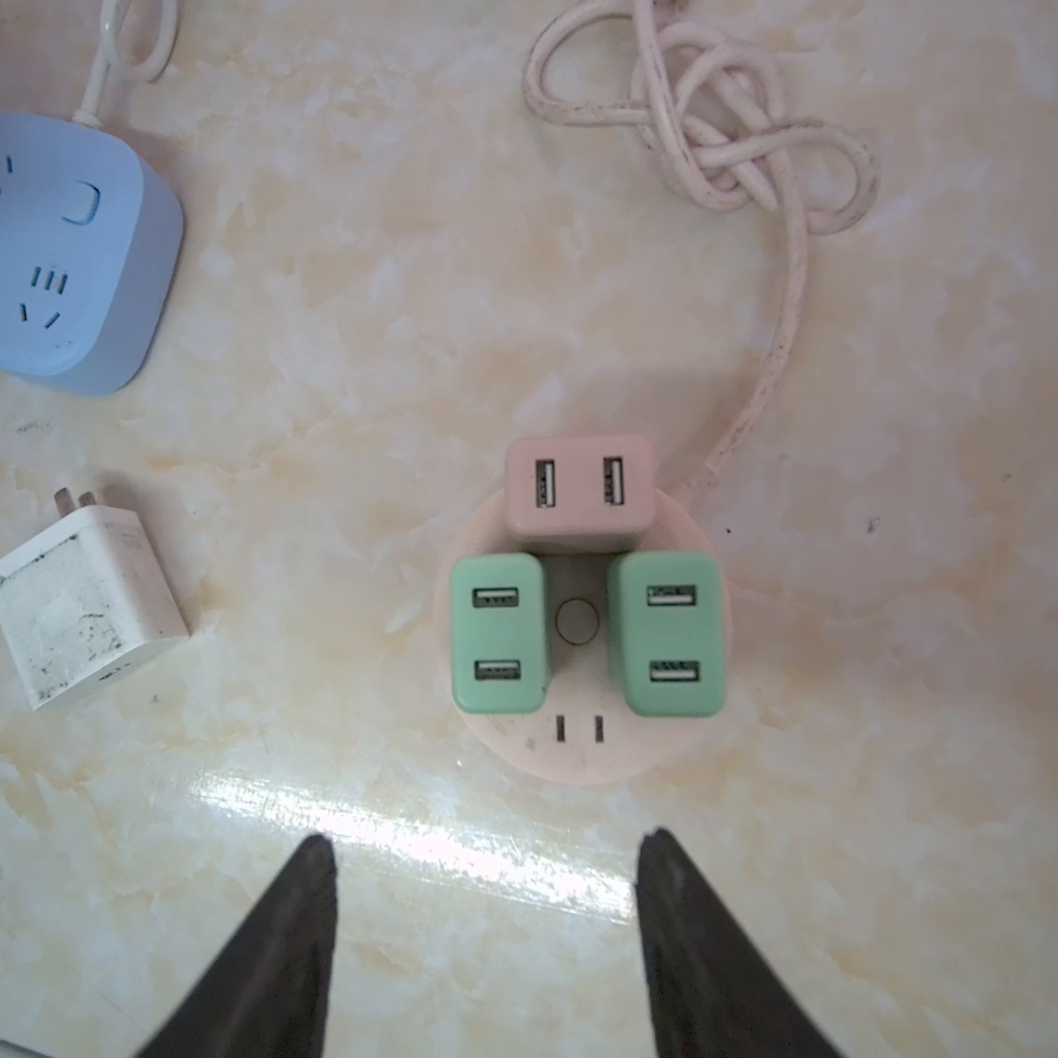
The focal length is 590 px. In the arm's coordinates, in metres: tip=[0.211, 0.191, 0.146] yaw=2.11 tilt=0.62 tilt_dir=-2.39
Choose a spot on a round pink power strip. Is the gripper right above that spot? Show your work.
Round pink power strip: at (573, 757)
Where the gripper would land: (528, 740)
Error right in the picture ~ 0.016 m
Error up in the picture ~ -0.005 m
Picture right, in the arm's axes = (cos(yaw), sin(yaw)) = (cos(2.11), sin(2.11)) = (-0.513, 0.858)
Picture up, in the arm's axes = (-sin(yaw), cos(yaw)) = (-0.858, -0.513)
Move = error right * picture right + error up * picture up = 0.016 * (-0.513, 0.858) + (-0.005) * (-0.858, -0.513) = (-0.004, 0.016) m
Goal = tip + move = (0.211, 0.191) + (-0.004, 0.016) = (0.207, 0.207) m
Length of the move = sqrt((-0.004)**2 + 0.016**2) = 0.016 m
Lined up (within 0.02 m)? 0.016 < 0.02, so yes
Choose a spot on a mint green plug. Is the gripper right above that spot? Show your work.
Mint green plug: at (497, 630)
Where the gripper would land: (528, 740)
Error right in the picture ~ -0.005 m
Error up in the picture ~ 0.034 m
Picture right, in the arm's axes = (cos(yaw), sin(yaw)) = (cos(2.11), sin(2.11)) = (-0.513, 0.858)
Picture up, in the arm's axes = (-sin(yaw), cos(yaw)) = (-0.858, -0.513)
Move = error right * picture right + error up * picture up = -0.005 * (-0.513, 0.858) + 0.034 * (-0.858, -0.513) = (-0.027, -0.022) m
Goal = tip + move = (0.211, 0.191) + (-0.027, -0.022) = (0.184, 0.169) m
Length of the move = sqrt((-0.027)**2 + (-0.022)**2) = 0.035 m
Lined up (within 0.02 m)? 0.035 >= 0.02, so no
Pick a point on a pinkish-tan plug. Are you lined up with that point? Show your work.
Pinkish-tan plug: at (582, 484)
Where the gripper would land: (528, 740)
Error right in the picture ~ 0.018 m
Error up in the picture ~ 0.071 m
Picture right, in the arm's axes = (cos(yaw), sin(yaw)) = (cos(2.11), sin(2.11)) = (-0.513, 0.858)
Picture up, in the arm's axes = (-sin(yaw), cos(yaw)) = (-0.858, -0.513)
Move = error right * picture right + error up * picture up = 0.018 * (-0.513, 0.858) + 0.071 * (-0.858, -0.513) = (-0.070, -0.021) m
Goal = tip + move = (0.211, 0.191) + (-0.070, -0.021) = (0.141, 0.170) m
Length of the move = sqrt((-0.070)**2 + (-0.021)**2) = 0.073 m
Lined up (within 0.02 m)? 0.073 >= 0.02, so no
